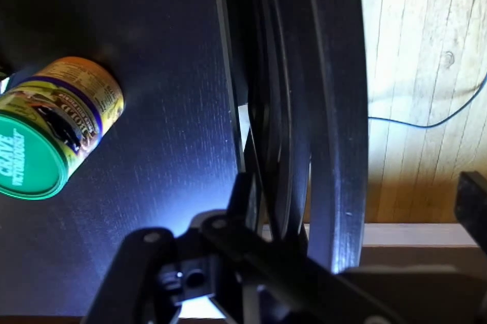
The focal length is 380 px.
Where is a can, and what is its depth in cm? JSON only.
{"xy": [28, 138], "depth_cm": 29.8}
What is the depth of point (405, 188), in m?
1.46
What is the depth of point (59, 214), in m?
0.52
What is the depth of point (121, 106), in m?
0.41
